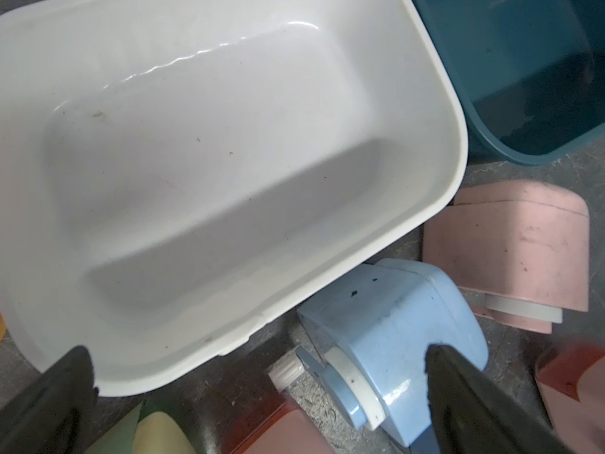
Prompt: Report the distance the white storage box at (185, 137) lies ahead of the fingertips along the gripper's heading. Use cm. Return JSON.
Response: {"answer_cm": 14.3}

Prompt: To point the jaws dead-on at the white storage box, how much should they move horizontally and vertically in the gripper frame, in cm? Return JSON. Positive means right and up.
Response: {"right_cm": -4.5, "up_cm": 1.1}

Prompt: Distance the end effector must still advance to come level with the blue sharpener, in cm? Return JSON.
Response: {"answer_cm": 4.6}

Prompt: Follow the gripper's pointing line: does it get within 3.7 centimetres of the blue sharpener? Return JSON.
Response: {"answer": false}

